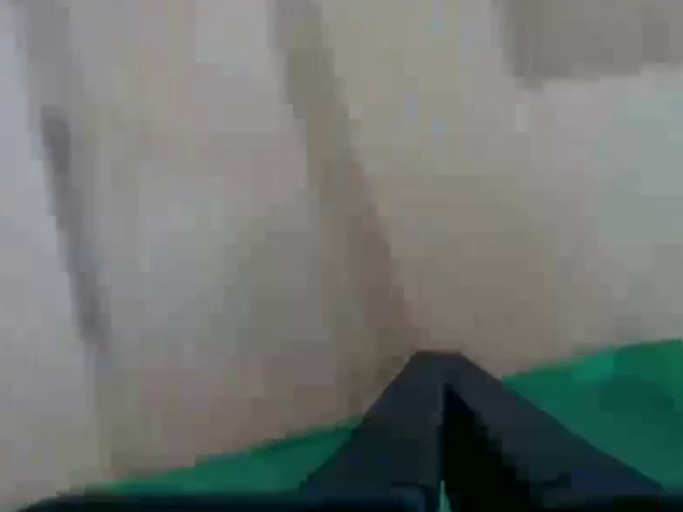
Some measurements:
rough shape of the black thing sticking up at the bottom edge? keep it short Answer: pointed, roughly triangular
How far away from the viewer does point column 382, row 368 sit? Answer: approx. 4.2 inches
Please report the distance between the lens and point column 124, row 91. Answer: approx. 4.0 inches
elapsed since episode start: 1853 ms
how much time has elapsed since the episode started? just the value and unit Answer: 1853 ms
How much distance separates the camera from the green sheet at column 617, row 420? Answer: approx. 4.4 inches
Depth to point column 171, row 478, please. Answer: approx. 4.0 inches
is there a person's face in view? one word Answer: no
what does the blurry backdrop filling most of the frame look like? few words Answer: pale beige-grey surface with darker streaks
